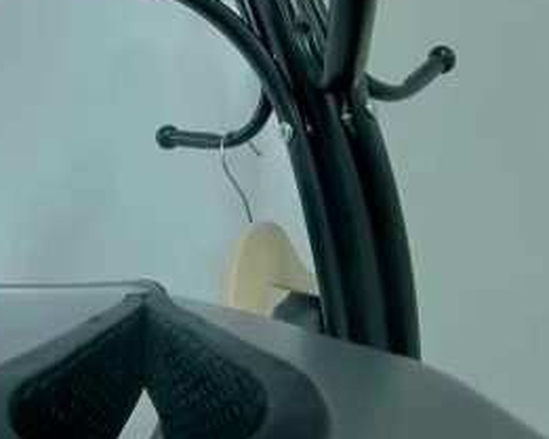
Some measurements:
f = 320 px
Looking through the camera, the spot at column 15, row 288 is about 3.6 in away.
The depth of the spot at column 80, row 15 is 16.8 in.
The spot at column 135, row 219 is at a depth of 19.0 in.
